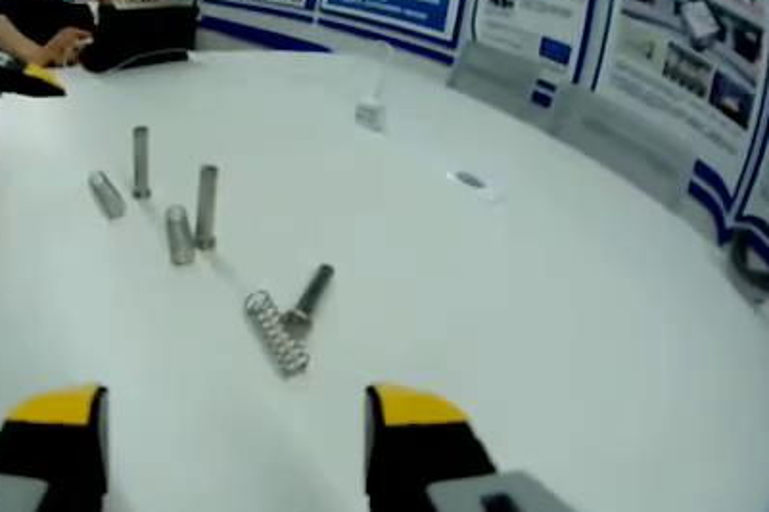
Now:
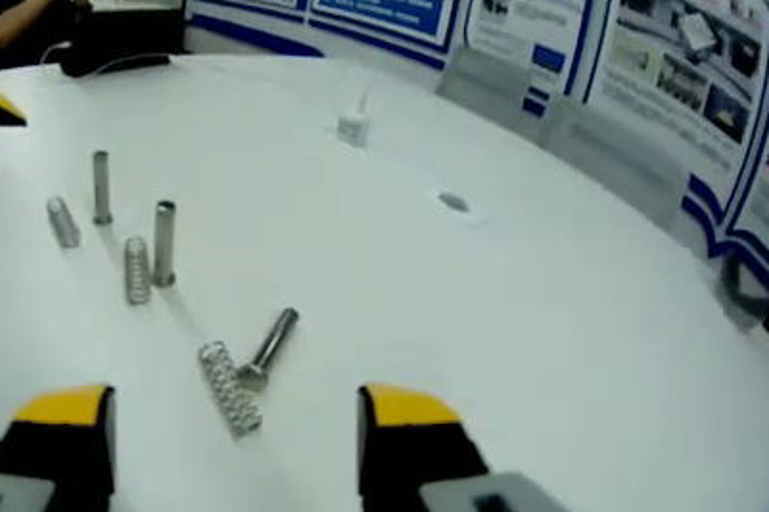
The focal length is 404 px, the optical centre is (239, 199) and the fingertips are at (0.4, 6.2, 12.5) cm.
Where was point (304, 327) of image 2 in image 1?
[338, 285]
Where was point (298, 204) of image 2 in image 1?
[324, 179]
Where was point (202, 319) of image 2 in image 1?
[243, 275]
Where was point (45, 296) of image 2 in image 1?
[91, 260]
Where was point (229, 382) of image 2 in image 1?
[274, 328]
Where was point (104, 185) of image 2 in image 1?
[144, 159]
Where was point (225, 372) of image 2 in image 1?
[270, 319]
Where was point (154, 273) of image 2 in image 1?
[195, 237]
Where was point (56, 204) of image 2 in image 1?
[98, 178]
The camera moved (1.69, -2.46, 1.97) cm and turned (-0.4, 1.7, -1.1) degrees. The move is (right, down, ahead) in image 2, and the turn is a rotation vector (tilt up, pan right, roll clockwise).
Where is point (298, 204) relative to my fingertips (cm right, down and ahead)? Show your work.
Match in image 1: (324, 179)
Lens distortion: small
Corrected for the turn = (324, 179) rotated by (0.4, -1.7, 1.1) degrees = (312, 178)
Parallax in y = 178 - 204 = -26 px
Pixels from centre = 178 - 199 = -21 px
Depth = (focal length × move down - pixels from centre × move ahead) / parallax = (404 × (-2.46) - (-21) × 1.97) / (-26) = (-993.84 - (-41.37)) / (-26) = -952.47 / (-26) = 36.6 cm
Right of the camera = (x - centre x) × depth / focal length = (298 - 239) × 36.6 / 404 = 5.3 cm
Down from the camera = (y - centre y) × depth / focal length = (204 - 199) × 36.6 / 404 = 0.5 cm
Offset = (right, down, depth) - fingertips = (5.3, 0.5, 36.6) - (0.4, 6.2, 12.5) = (4.9, -5.7, 24.1) cm
Between the fingers? no
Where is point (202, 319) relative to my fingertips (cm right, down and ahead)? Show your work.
Match in image 1: (243, 275)
Lens distortion: small
Corrected for the turn = (243, 275) rotated by (0.4, -1.7, 1.1) degrees = (230, 272)
Parallax in y = 272 - 319 = -47 px
Pixels from centre = 272 - 199 = 73 px
Depth = (focal length × move down - pixels from centre × move ahead) / parallax = (404 × (-2.46) - 73 × 1.97) / (-47) = (-993.84 - 143.81) / (-47) = -1137.65 / (-47) = 24.2 cm
Right of the camera ≈ -2.3 cm
Down from the camera ≈ 7.5 cm
Offset = (right, down, depth) - fingertips = (-2.3, 7.5, 24.2) - (0.4, 6.2, 12.5) = (-2.7, 1.3, 11.7) cm
Between the fingers? no
